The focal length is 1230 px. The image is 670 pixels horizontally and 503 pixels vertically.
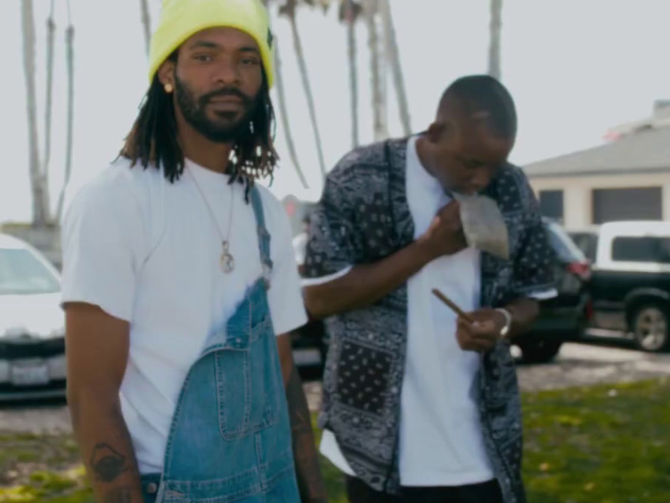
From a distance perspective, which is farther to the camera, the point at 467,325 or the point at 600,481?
the point at 600,481

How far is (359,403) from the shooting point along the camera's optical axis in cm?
339

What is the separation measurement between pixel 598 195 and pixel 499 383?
115 feet

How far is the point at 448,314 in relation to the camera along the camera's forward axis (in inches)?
134

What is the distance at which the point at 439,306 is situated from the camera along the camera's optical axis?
11.2 feet

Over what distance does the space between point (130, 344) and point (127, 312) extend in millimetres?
98

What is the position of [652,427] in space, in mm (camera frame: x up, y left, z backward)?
(-1218, -2197, -8628)

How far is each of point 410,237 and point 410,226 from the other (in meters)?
0.03

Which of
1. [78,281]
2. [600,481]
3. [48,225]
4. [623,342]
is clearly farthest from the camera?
[48,225]

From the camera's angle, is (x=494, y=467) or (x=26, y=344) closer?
(x=494, y=467)

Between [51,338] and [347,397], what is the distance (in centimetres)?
721

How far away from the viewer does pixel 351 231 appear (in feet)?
11.4

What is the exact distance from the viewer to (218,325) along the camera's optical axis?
2.54 metres

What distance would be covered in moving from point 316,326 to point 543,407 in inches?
100

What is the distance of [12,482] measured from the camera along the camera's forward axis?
6968mm

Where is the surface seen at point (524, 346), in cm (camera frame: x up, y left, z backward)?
(-112, -223, -1462)

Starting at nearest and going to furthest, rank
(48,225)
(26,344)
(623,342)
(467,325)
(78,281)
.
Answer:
1. (78,281)
2. (467,325)
3. (26,344)
4. (623,342)
5. (48,225)

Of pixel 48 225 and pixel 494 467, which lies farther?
pixel 48 225

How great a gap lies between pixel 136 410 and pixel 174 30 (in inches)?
32.8

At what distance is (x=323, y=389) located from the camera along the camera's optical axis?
11.7 feet

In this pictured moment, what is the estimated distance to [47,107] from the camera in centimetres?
4327

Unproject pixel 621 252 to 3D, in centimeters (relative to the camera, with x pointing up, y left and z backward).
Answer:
(-2, -394, -1714)

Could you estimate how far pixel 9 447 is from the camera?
800 cm
